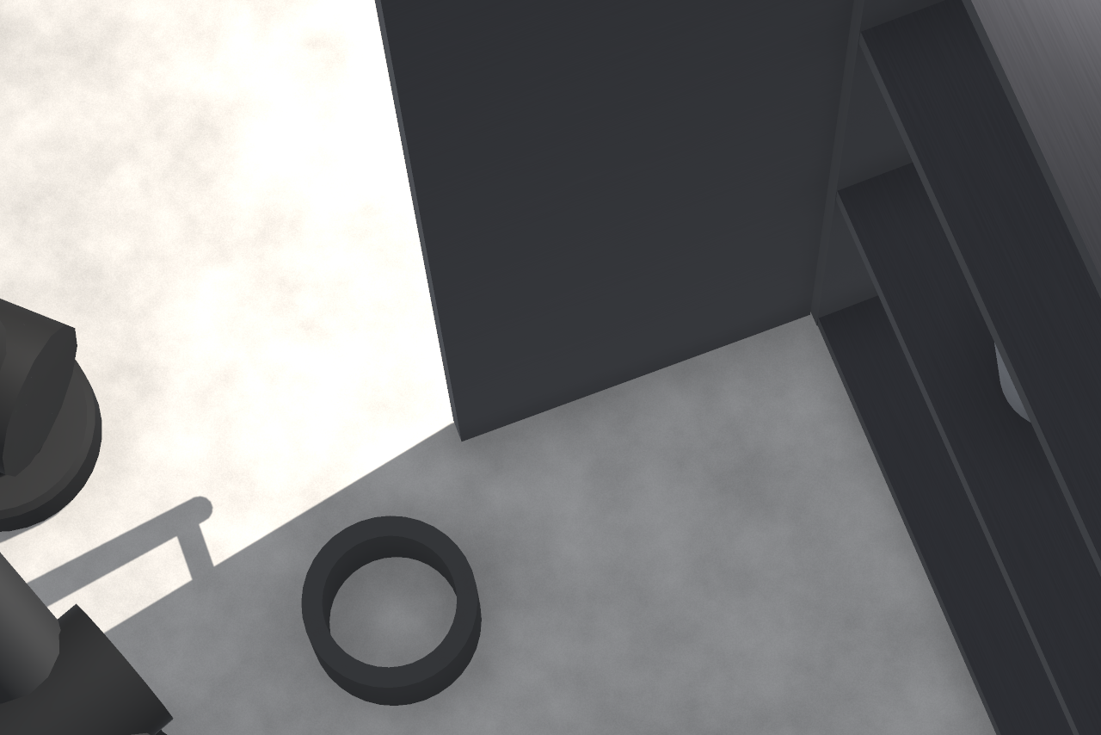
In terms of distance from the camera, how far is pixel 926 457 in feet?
6.550

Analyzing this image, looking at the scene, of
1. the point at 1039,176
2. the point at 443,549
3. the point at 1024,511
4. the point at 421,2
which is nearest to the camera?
the point at 421,2

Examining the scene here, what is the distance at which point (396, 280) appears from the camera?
2.053 m

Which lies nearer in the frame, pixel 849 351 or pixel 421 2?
pixel 421 2

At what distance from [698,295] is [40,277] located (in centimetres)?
40.9

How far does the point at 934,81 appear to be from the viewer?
5.288 feet

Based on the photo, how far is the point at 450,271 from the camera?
5.713 ft

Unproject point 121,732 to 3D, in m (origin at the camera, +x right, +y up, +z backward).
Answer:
(-0.191, -0.163, -1.541)

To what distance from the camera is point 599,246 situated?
1.788 meters

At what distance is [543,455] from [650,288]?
17.4cm

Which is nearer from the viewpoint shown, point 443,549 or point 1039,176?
point 1039,176

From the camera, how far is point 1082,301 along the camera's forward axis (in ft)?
5.174

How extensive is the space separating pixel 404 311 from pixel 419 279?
0.071 ft

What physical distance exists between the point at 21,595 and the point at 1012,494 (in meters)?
0.527

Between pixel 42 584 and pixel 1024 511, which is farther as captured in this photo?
pixel 42 584

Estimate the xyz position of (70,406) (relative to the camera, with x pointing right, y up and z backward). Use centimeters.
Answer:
(-27.8, -2.3, -199.8)

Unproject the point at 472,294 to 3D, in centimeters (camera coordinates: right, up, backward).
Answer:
(-4.0, 3.8, -178.6)

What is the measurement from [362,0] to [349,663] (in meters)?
0.427

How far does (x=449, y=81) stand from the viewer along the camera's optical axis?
1515 millimetres

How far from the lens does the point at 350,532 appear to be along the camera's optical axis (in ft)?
6.420

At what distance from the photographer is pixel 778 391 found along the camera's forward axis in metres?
2.025

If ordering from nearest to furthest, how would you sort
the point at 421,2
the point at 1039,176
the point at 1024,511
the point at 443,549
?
1. the point at 421,2
2. the point at 1039,176
3. the point at 1024,511
4. the point at 443,549

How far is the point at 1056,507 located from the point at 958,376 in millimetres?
85
